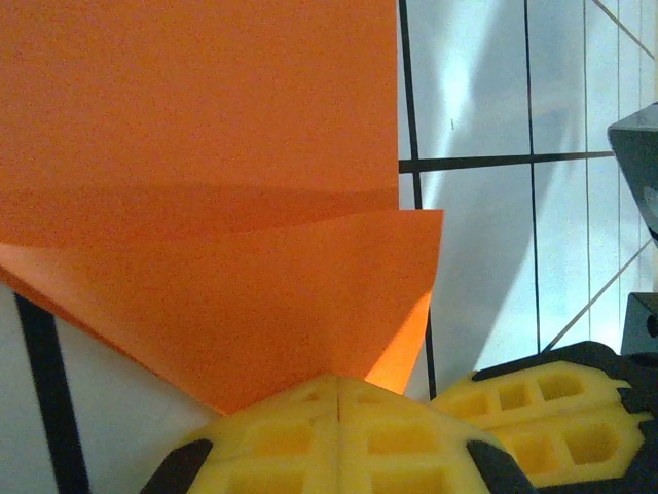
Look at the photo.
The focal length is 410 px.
Viewed through the wrist-mounted camera, the orange sheet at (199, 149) is displaced vertically from the gripper's boresight by 2.2 inches up.
In camera coordinates, the orange sheet has a depth of 2.8 inches.
